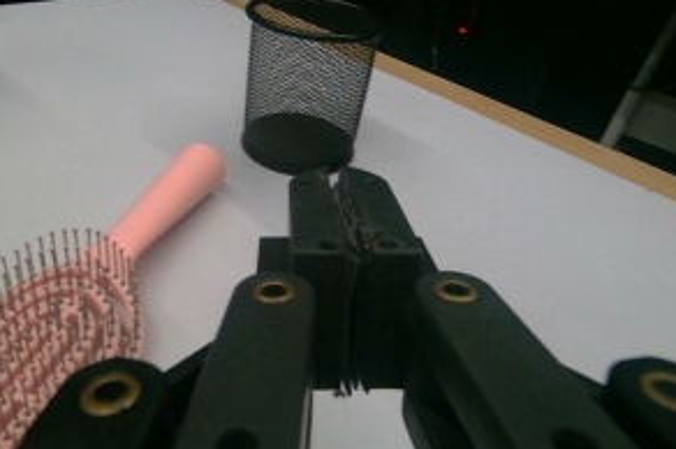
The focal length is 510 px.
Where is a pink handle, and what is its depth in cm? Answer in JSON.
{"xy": [190, 179], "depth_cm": 27.7}
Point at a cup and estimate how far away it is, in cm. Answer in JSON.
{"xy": [329, 65], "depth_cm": 30.2}
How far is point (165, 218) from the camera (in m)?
0.255
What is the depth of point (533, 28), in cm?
161.2
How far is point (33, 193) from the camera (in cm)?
28.9
